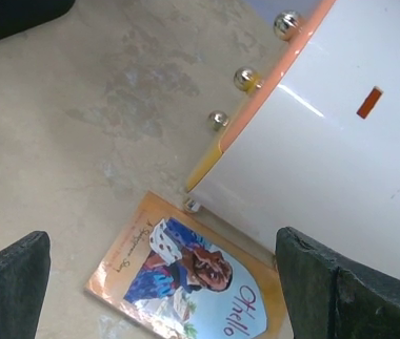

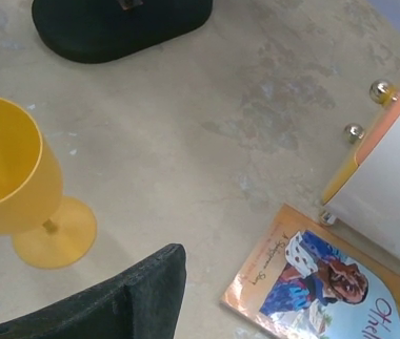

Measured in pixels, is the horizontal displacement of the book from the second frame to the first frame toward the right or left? Left
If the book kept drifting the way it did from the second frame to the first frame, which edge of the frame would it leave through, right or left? Left
